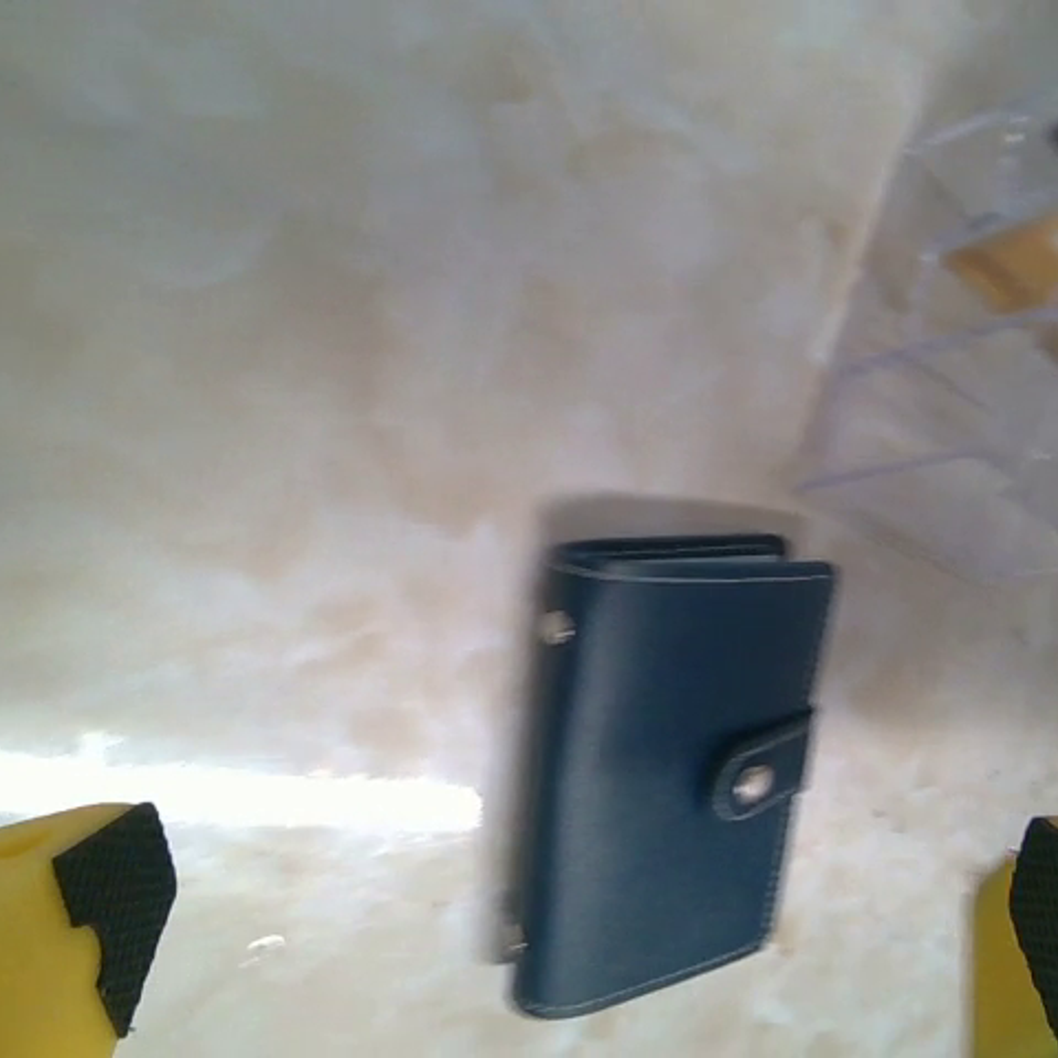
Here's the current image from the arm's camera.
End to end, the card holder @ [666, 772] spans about 0.12 metres.
